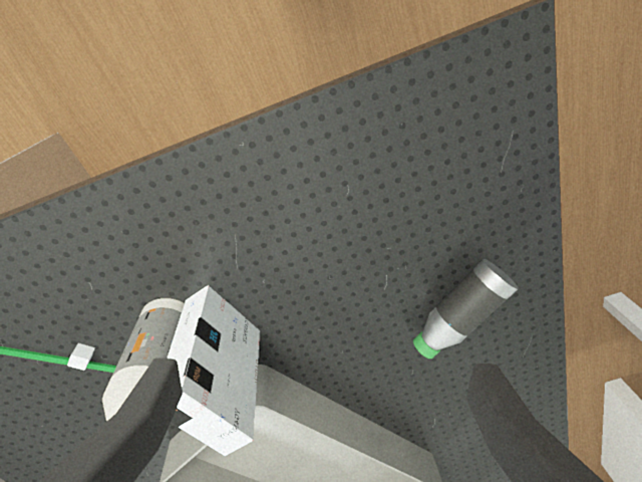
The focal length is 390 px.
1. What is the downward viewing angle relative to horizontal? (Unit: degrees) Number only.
59
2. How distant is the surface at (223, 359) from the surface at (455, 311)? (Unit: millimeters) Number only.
250
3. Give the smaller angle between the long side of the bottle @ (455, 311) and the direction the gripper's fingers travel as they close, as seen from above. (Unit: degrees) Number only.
57
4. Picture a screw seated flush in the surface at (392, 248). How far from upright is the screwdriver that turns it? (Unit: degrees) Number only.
0
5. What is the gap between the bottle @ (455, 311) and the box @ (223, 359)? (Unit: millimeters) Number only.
184
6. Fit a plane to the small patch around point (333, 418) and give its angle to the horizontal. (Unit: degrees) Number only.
90
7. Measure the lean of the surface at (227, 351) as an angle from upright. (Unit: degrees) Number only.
0
